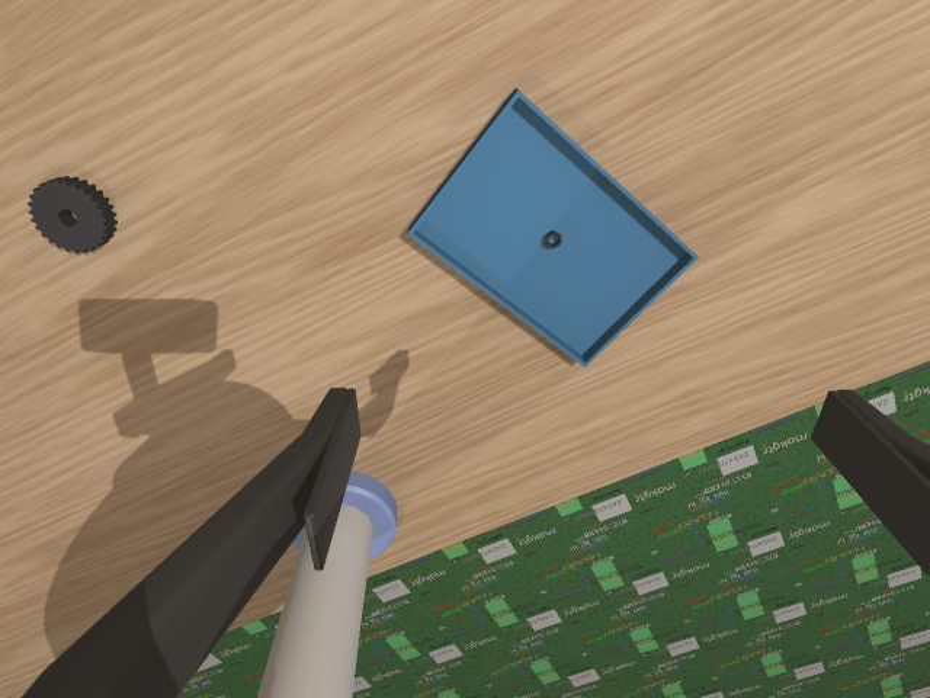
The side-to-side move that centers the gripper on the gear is 27.2 centimeters to the left.
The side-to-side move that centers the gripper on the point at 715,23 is 10.7 centimeters to the right.
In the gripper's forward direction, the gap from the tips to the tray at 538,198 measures 24.5 centimeters.
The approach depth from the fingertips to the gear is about 22.4 centimeters.
